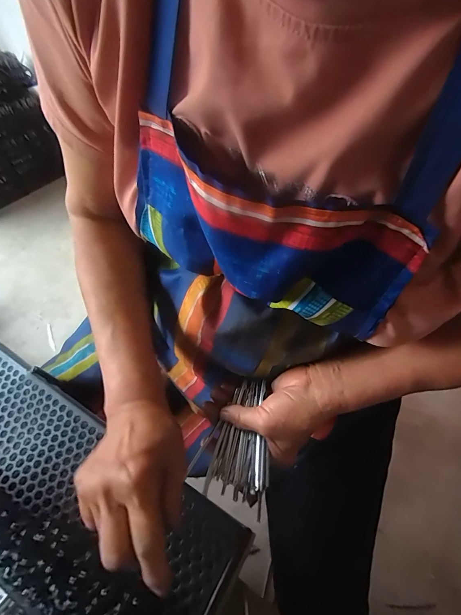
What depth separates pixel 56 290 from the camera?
120.5 cm

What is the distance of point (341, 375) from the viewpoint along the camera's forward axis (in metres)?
0.30

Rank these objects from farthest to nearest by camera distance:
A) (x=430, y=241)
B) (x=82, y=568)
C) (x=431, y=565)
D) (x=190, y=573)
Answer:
(x=431, y=565) > (x=190, y=573) > (x=82, y=568) > (x=430, y=241)

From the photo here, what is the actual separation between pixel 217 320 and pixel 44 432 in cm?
23.8

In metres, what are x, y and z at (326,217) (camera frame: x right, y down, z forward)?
(0.050, -0.047, 0.165)

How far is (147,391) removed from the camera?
0.991 feet

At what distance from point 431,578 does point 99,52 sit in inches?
41.86

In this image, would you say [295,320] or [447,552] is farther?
[447,552]

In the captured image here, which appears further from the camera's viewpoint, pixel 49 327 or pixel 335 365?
pixel 49 327

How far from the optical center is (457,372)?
28.2cm

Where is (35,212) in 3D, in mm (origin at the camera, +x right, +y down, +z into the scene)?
(-846, -413, 1394)

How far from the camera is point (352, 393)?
28.8 cm

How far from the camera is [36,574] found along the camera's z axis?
0.26 meters

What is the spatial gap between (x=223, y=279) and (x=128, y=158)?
0.13 meters

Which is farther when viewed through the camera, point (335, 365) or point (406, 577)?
point (406, 577)

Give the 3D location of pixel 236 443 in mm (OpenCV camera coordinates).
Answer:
(6, 136, 323)

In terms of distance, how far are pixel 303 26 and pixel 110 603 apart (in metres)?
0.38

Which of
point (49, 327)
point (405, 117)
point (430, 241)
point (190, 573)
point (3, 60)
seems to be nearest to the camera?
point (405, 117)

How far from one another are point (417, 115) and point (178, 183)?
0.459 ft

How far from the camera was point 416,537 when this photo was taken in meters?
0.77

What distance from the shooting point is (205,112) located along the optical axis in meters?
0.17

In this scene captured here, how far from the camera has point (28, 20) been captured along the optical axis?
208 millimetres

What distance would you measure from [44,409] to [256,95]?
15.18 inches
